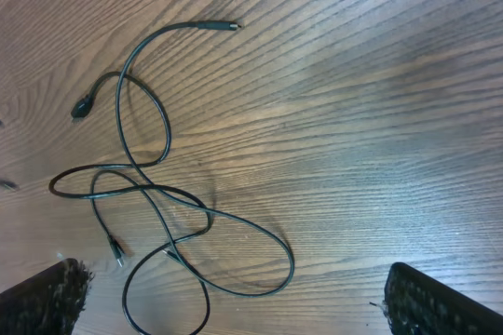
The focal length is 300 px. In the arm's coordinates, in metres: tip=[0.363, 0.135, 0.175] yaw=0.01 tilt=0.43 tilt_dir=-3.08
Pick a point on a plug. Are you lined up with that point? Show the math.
Plug: pixel (82, 107)
Going straight down, the gripper lands at: (335, 119)
Gap right in the image: about -0.294 m
Gap up in the image: about -0.022 m (as if seen from straight overhead; perspective puts the point's pixel above the landing spot)
Image right, in the arm's axes = (cos(yaw), sin(yaw)) = (cos(0.01), sin(0.01)) = (1.000, 0.010)
Image up, in the arm's axes = (-sin(yaw), cos(yaw)) = (-0.010, 1.000)
Move = gap right * image right + gap up * image up = -0.294 * (1.000, 0.010) + (-0.022) * (-0.010, 1.000) = (-0.294, -0.025) m
Goal = tip + move = (0.363, 0.135) + (-0.294, -0.025) = (0.069, 0.110) m
Distance to move = sqrt((-0.294)^2 + (-0.025)^2) = 0.295 m
Lined up (within 0.02 m)? 0.295 >= 0.02, so no
